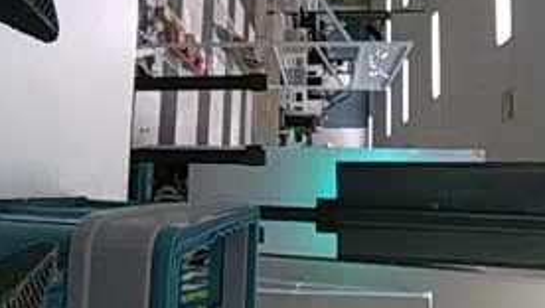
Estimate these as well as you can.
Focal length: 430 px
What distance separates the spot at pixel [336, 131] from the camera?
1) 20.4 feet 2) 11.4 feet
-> 1) 20.4 feet
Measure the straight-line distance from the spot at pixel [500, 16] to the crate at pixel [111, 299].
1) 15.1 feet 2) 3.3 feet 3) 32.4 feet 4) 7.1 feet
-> 1) 15.1 feet
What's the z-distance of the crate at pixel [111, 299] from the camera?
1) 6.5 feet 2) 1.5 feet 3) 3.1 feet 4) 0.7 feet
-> 4) 0.7 feet
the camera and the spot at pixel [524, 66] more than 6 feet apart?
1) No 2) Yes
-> 2) Yes
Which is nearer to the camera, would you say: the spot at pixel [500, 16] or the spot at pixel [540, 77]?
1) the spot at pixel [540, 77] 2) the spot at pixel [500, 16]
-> 1) the spot at pixel [540, 77]
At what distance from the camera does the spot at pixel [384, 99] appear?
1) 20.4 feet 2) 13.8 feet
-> 1) 20.4 feet
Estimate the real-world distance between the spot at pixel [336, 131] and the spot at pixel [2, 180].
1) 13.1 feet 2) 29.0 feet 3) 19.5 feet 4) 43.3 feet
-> 3) 19.5 feet
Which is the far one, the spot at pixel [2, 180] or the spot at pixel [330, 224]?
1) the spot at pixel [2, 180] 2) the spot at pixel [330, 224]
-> 2) the spot at pixel [330, 224]
